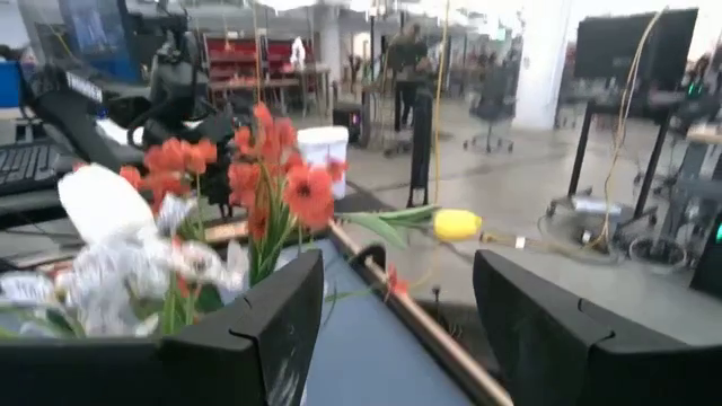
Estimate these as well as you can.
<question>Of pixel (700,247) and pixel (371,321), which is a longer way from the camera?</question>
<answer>Pixel (700,247)</answer>
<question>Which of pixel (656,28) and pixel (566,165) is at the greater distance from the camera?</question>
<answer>Pixel (566,165)</answer>
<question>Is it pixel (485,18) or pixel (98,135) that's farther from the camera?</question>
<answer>Pixel (485,18)</answer>
